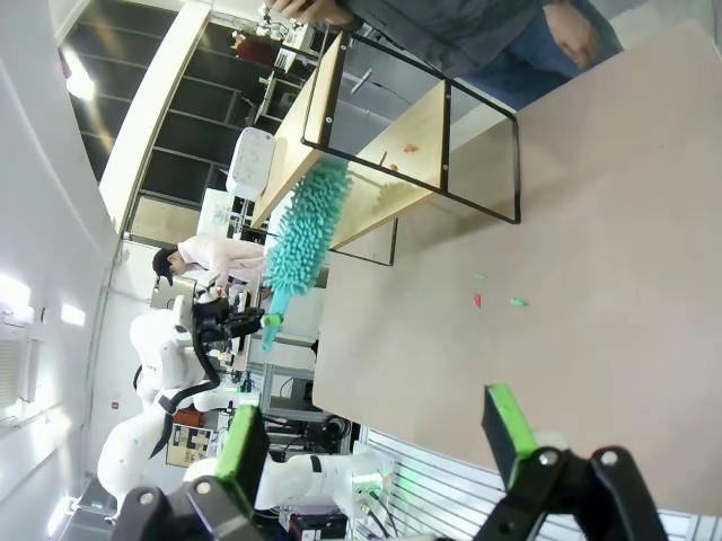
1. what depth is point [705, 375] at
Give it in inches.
11.5 inches
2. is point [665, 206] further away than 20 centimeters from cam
Yes
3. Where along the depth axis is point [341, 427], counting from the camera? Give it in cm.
255.0 centimeters
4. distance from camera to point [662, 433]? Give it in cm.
32.2 centimeters
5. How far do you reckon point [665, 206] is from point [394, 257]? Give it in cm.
63.5 centimeters
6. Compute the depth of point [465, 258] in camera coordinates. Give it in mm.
710 millimeters
